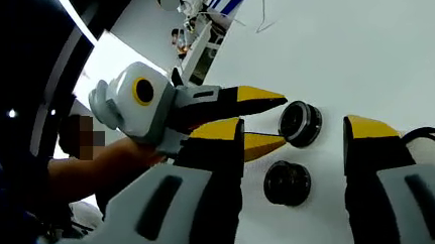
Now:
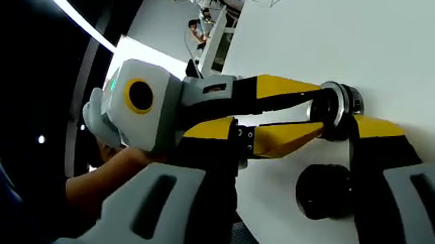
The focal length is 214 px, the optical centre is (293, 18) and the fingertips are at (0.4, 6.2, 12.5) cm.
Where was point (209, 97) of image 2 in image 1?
[198, 100]
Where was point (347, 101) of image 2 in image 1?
[309, 116]
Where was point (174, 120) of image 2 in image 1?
[166, 117]
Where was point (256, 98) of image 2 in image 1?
[237, 102]
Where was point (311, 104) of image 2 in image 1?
[282, 116]
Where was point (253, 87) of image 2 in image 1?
[235, 94]
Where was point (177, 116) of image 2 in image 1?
[169, 114]
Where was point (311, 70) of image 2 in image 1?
[281, 84]
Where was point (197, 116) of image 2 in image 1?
[187, 116]
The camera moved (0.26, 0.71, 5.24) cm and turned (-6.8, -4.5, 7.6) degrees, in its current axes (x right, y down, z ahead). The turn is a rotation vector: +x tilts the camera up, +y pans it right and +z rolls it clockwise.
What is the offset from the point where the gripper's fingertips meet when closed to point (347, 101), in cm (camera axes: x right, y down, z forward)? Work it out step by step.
In image 1: (309, 116)
Lens distortion: too large to triangulate
Depth ≈ 12.3 cm
Right of the camera ≈ 3.3 cm
Down from the camera ≈ 5.2 cm
From the fingertips = (right, down, depth) − fingertips = (3.3, 5.2, 12.3) − (0.4, 6.2, 12.5) = (2.9, -1.0, -0.2) cm
Between the fingers? maybe
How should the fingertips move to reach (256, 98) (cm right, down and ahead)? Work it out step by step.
In image 1: (237, 102)
Lens distortion: too large to triangulate
Depth ≈ 14.4 cm
Right of the camera ≈ -2.7 cm
Down from the camera ≈ 5.7 cm
From the fingertips = (right, down, depth) − fingertips = (-2.7, 5.7, 14.4) − (0.4, 6.2, 12.5) = (-3.1, -0.5, 1.9) cm
Between the fingers? no
